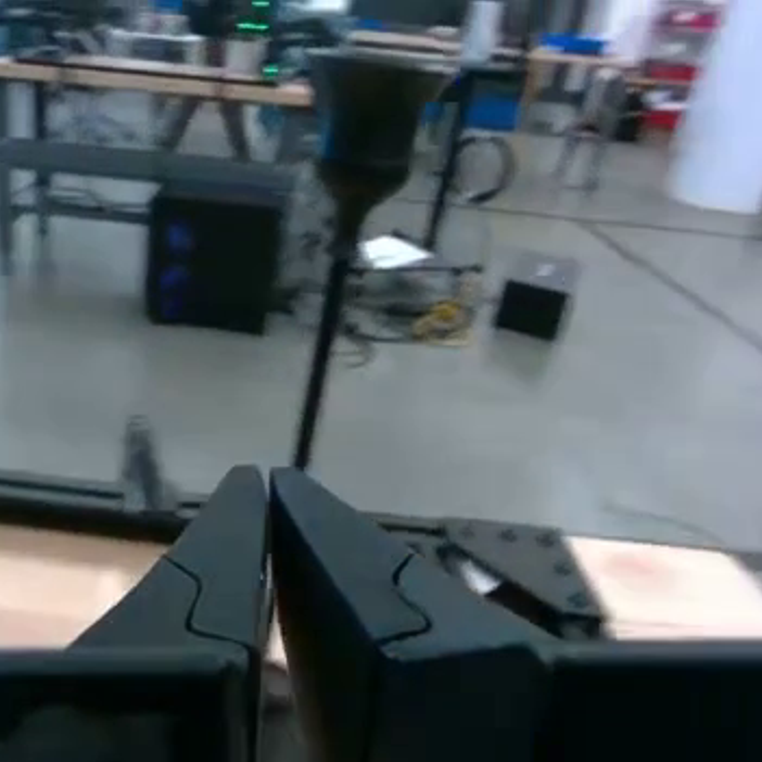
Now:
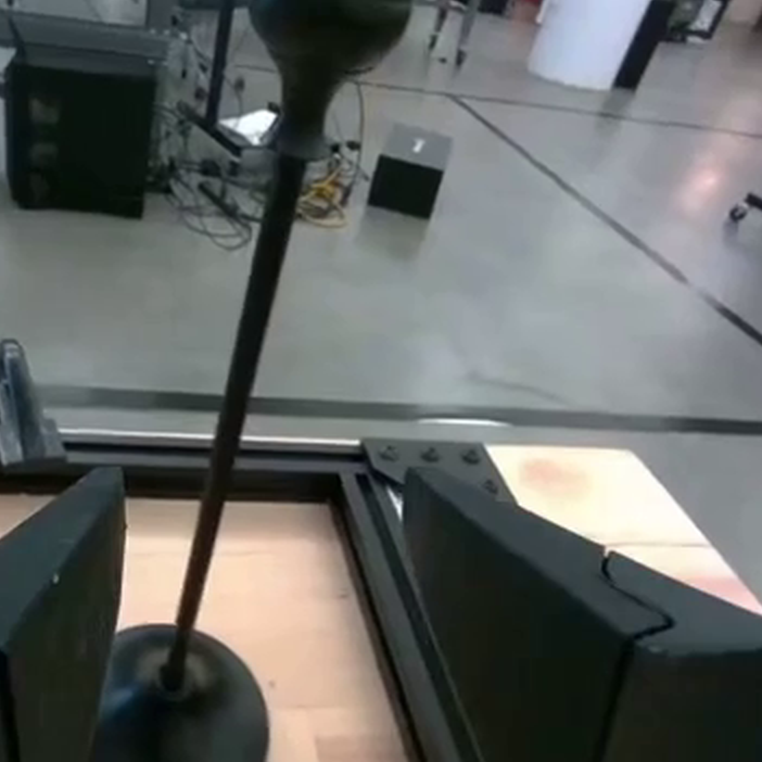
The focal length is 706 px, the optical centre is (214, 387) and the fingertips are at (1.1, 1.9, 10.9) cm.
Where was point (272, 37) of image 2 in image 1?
[327, 179]
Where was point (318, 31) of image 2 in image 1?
[355, 177]
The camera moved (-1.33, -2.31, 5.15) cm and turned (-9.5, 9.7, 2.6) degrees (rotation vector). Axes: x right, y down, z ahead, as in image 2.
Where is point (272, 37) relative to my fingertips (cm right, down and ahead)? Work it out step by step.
In image 1: (327, 179)
Lens distortion: small
Corrected for the turn = (327, 179) rotated by (9.5, -9.7, -2.6) degrees = (197, 45)
Parallax in x = 197 - 272 = -75 px
Pixels from centre = 197 - 214 = -17 px
Depth = (focal length * move right - pixels from centre * move ahead) / parallax = (706 * (-1.33) - (-17) * 5.15) / (-75) = (-938.98 - (-87.55)) / (-75) = -851.43 / (-75) = 11.4 cm
Right of the camera = (x - centre x) * depth / focal length = (272 - 214) * 11.4 / 706 = 0.9 cm
Down from the camera = (y - centre y) * depth / focal length = (37 - 387) * 11.4 / 706 = -5.7 cm
Offset = (right, down, depth) - fingertips = (0.9, -5.7, 11.4) - (1.1, 1.9, 10.9) = (-0.2, -7.6, 0.5) cm
Is that point where the fingertips would close? no
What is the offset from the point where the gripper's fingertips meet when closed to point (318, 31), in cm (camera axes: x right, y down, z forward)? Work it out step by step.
In image 1: (355, 177)
Lens distortion: small
Corrected for the turn = (355, 177) rotated by (9.5, -9.7, -2.6) degrees = (226, 43)
Parallax in x = 226 - 318 = -92 px
Pixels from centre = 226 - 214 = 12 px
Depth = (focal length * move right - pixels from centre * move ahead) / parallax = (706 * (-1.33) - 12 * 5.15) / (-92) = (-938.98 - 61.8) / (-92) = -1000.78 / (-92) = 10.9 cm
Right of the camera = (x - centre x) * depth / focal length = (318 - 214) * 10.9 / 706 = 1.6 cm
Down from the camera = (y - centre y) * depth / focal length = (31 - 387) * 10.9 / 706 = -5.5 cm
Offset = (right, down, depth) - fingertips = (1.6, -5.5, 10.9) - (1.1, 1.9, 10.9) = (0.5, -7.4, 0.0) cm
Is that point where the fingertips would close? no
